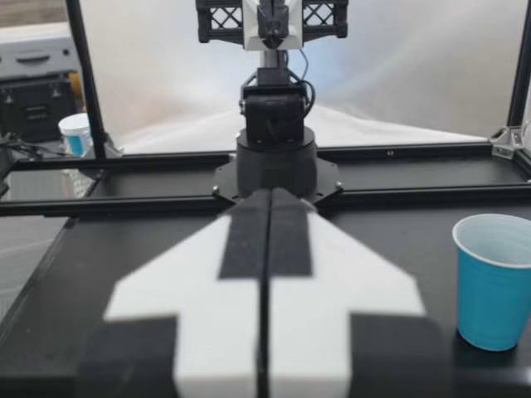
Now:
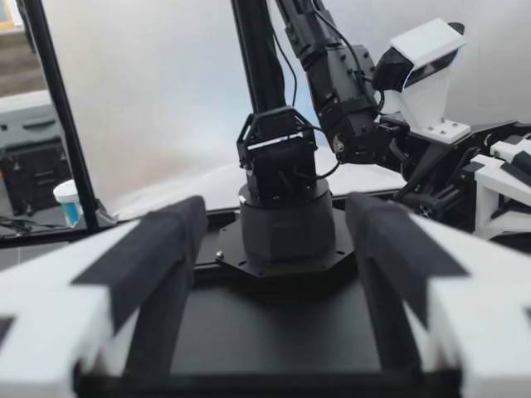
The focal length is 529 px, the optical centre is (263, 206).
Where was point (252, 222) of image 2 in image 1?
[246, 163]
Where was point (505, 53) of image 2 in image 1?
[481, 32]
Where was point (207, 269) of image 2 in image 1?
[203, 200]
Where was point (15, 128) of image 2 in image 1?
[9, 61]
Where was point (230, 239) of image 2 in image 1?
[225, 176]
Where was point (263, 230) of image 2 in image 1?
[255, 169]
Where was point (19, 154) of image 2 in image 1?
[13, 87]
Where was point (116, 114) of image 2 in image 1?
[129, 57]
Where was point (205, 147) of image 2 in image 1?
[206, 94]
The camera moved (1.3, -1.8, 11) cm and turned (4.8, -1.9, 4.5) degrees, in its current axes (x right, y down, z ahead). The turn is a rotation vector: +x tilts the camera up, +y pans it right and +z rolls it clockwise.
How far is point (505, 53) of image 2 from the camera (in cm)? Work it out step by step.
Same point in image 1: (481, 32)
Lens distortion: small
Corrected for the turn = (481, 32) rotated by (-4.8, 1.9, -4.5) degrees = (484, 61)
Parallax in x = 484 - 505 = -21 px
Pixels from centre = 484 - 263 = 221 px
Depth = (focal length * move right - pixels from centre * move ahead) / parallax = (529 * 1.3 - 221 * 11) / (-21) = (687.7 - 2431) / (-21) = -1743.3 / (-21) = 83.0 cm
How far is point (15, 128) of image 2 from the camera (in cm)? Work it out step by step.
Same point in image 1: (9, 61)
Lens distortion: small
Corrected for the turn = (9, 61) rotated by (-4.8, 1.9, -4.5) degrees = (26, 128)
Parallax in x = 26 - 15 = 11 px
Pixels from centre = 26 - 263 = -237 px
Depth = (focal length * move right - pixels from centre * move ahead) / parallax = (529 * 1.3 - (-237) * 11) / 11 = (687.7 - (-2607)) / 11 = 3294.7 / 11 = 299.5 cm
